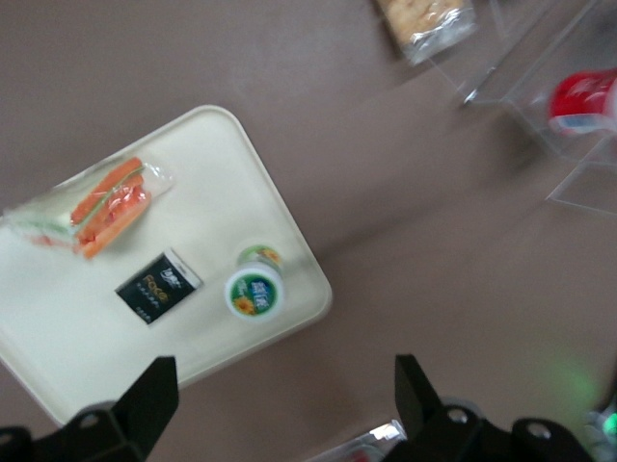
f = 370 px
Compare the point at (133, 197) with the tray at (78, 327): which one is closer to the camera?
point at (133, 197)
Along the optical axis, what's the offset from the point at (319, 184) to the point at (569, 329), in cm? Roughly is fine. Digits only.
6
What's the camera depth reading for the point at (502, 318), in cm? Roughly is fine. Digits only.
46
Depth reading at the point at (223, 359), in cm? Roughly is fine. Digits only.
46
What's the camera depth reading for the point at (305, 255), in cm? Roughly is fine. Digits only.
43
